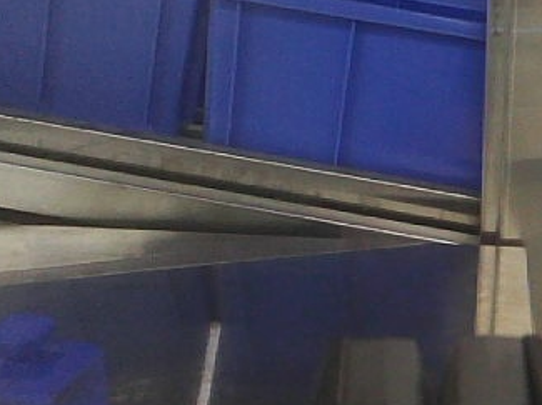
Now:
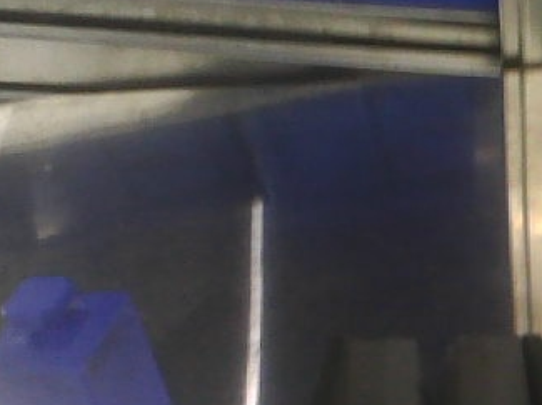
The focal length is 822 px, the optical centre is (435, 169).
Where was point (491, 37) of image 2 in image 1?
[471, 214]
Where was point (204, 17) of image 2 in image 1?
[205, 169]
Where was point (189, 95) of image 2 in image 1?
[176, 236]
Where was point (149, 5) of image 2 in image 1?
[156, 153]
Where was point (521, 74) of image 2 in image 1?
[497, 245]
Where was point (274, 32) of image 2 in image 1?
[268, 190]
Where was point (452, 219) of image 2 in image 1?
hidden
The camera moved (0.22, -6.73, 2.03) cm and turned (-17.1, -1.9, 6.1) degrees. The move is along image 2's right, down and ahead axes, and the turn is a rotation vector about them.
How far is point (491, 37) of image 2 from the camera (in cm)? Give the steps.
In image 1: (471, 214)
Lens distortion: small
Corrected for the turn = (471, 214) rotated by (17.1, 1.9, -6.1) degrees = (491, -41)
Disparity in y = -41 − 37 = -78 px
Pixels from centre = -41 − 169 = -210 px
Depth = (focal length × move down − pixels from centre × move ahead) ÷ disparity = (822 × (-6.73) − (-210) × 2.03) ÷ (-78) = (-5532.06 − (-426.3)) ÷ (-78) = -5105.76 ÷ (-78) = 65.5 cm
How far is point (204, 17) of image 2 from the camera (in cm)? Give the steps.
In image 1: (205, 169)
Lens distortion: small
Corrected for the turn = (205, 169) rotated by (17.1, 1.9, -6.1) degrees = (213, -58)
Disparity in y = -58 − 17 = -75 px
Pixels from centre = -58 − 169 = -227 px
Depth = (focal length × move down − pixels from centre × move ahead) ÷ disparity = (822 × (-6.73) − (-227) × 2.03) ÷ (-75) = (-5532.06 − (-460.81)) ÷ (-75) = -5071.25 ÷ (-75) = 67.6 cm
